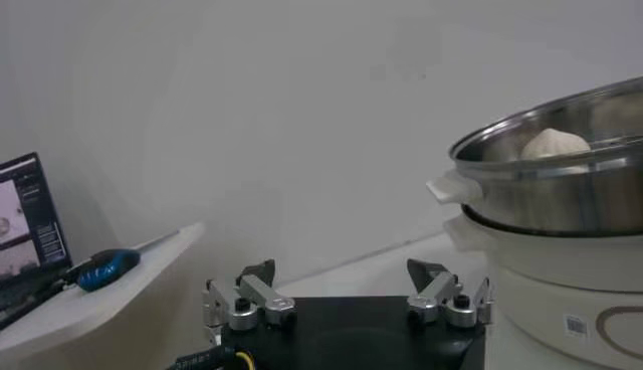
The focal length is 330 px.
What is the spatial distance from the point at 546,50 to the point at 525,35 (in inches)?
1.90

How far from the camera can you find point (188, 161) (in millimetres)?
706

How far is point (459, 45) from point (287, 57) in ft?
1.090

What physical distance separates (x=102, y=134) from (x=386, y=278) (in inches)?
25.94

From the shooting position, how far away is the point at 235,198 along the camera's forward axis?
0.718 meters

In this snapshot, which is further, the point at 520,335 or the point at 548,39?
the point at 548,39

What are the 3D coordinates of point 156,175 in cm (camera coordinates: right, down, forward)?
(-35.8, -3.2, 71.5)

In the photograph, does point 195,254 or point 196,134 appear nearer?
point 196,134

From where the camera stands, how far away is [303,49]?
2.129 ft

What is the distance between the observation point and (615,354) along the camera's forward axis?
0.922 feet

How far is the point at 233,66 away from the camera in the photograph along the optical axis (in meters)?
0.662

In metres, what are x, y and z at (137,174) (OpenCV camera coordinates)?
(-0.402, -0.035, 0.718)

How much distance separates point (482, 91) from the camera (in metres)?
0.645

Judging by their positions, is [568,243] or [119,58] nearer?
[568,243]

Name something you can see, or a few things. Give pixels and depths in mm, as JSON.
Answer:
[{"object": "steamer", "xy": [563, 192], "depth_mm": 266}]

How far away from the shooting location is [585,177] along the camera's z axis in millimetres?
252

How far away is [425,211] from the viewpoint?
705 mm

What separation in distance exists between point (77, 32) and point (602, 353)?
94.9 cm
